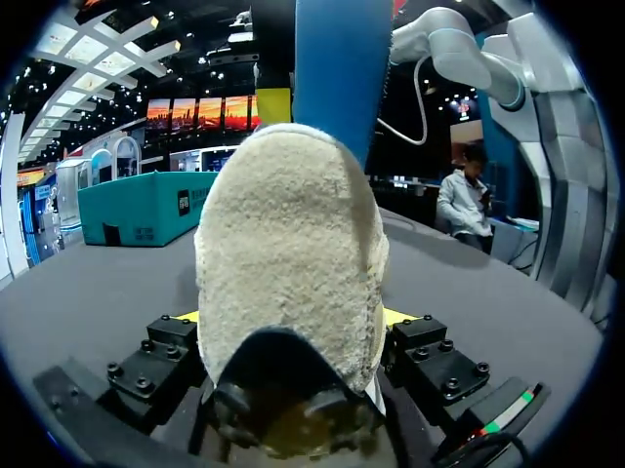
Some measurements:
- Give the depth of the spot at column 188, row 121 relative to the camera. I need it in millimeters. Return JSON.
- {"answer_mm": 4208}
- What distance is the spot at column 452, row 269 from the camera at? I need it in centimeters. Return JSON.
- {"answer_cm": 23.8}
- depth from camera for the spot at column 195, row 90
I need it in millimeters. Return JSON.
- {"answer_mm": 3939}
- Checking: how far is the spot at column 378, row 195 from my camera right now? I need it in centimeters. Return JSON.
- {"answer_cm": 238.3}
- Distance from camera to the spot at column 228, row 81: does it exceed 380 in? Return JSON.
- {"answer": false}
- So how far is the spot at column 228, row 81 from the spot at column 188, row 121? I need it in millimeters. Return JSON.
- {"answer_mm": 1472}
